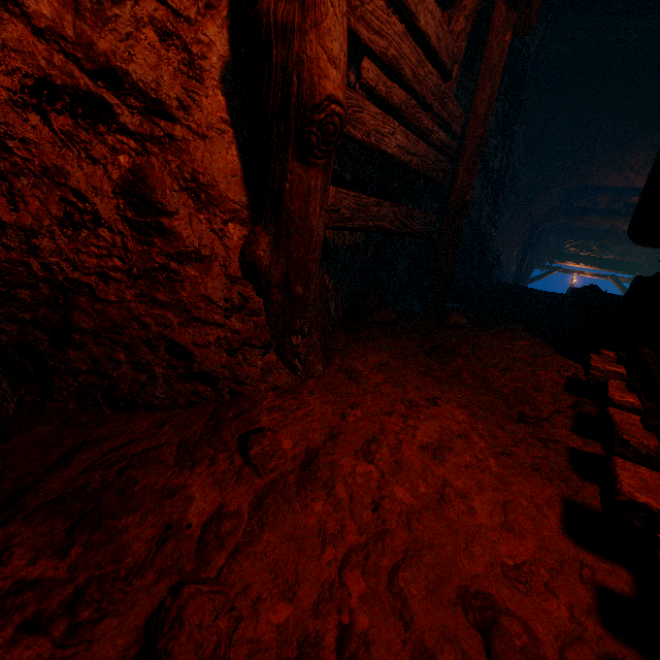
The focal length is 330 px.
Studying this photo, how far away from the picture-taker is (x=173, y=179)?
1281 millimetres

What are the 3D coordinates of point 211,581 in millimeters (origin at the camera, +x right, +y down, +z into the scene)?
(-262, 556, 731)

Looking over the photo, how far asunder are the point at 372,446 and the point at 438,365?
4.07ft

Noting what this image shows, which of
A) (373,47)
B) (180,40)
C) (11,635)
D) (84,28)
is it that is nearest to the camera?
(11,635)

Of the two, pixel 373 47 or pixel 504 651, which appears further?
pixel 373 47

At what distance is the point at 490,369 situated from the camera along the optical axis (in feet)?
7.59

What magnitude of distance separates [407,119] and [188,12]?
5.79 feet

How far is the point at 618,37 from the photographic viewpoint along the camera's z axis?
5852mm

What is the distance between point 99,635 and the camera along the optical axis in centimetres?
69

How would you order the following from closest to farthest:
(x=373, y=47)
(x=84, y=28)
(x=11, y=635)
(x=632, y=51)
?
(x=11, y=635)
(x=84, y=28)
(x=373, y=47)
(x=632, y=51)

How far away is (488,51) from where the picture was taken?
3.06 m

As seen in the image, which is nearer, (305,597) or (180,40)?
(305,597)

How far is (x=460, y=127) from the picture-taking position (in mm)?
3381

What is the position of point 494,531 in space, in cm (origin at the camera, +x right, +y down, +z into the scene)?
(51, 62, 102)

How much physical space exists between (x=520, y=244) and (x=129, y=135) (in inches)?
508

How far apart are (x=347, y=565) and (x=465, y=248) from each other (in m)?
6.01

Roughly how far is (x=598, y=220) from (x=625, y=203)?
67 centimetres

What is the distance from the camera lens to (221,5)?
1.25m

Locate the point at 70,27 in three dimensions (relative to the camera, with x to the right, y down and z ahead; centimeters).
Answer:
(-84, -98, 106)

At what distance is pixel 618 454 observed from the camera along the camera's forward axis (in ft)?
3.97

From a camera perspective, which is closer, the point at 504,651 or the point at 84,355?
the point at 504,651

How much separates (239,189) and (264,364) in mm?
770

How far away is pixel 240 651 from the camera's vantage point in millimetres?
668
